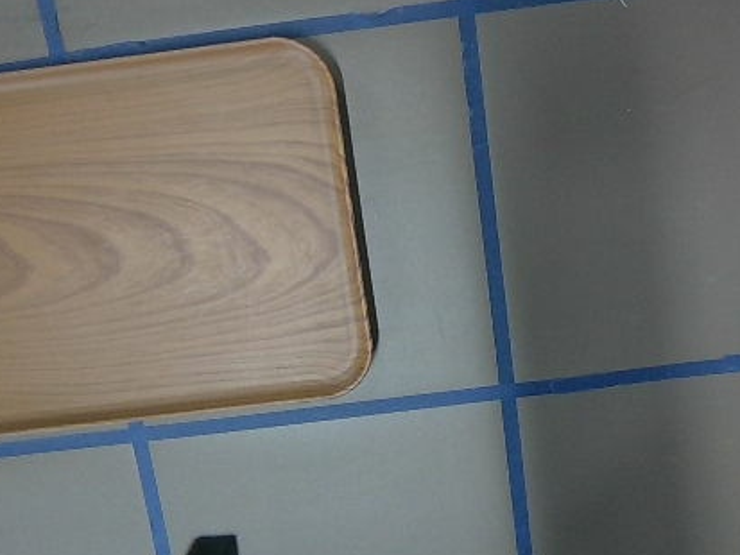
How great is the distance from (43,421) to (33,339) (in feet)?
0.184

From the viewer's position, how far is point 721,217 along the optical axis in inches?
19.34

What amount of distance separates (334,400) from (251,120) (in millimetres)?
183

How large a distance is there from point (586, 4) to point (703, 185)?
129 millimetres

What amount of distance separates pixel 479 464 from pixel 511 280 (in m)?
0.126

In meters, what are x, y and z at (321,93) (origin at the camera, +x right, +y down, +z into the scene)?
(-0.028, -0.109, 0.489)

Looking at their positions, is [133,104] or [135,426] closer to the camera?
[133,104]

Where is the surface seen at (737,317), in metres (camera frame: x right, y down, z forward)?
(0.230, 0.025, 0.506)

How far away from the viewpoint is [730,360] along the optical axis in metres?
0.513

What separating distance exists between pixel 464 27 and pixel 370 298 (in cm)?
17.3

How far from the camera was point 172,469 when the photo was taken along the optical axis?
55.8 centimetres

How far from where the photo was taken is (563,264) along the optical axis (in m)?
0.506

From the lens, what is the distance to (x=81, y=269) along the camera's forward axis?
52.7 cm

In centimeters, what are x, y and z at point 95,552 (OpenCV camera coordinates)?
(-18.4, 18.5, 57.7)

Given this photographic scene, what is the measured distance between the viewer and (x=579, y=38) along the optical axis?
1.549 ft

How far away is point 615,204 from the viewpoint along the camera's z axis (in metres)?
0.494

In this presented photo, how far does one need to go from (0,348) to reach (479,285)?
0.306 metres

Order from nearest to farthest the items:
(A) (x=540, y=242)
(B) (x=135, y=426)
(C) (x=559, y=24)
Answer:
(C) (x=559, y=24) → (A) (x=540, y=242) → (B) (x=135, y=426)

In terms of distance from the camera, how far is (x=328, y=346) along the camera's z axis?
1.729ft

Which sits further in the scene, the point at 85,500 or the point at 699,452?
the point at 85,500

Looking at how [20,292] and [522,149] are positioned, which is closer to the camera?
[522,149]

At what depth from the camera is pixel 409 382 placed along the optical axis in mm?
532

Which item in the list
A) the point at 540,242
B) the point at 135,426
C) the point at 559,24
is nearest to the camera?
the point at 559,24
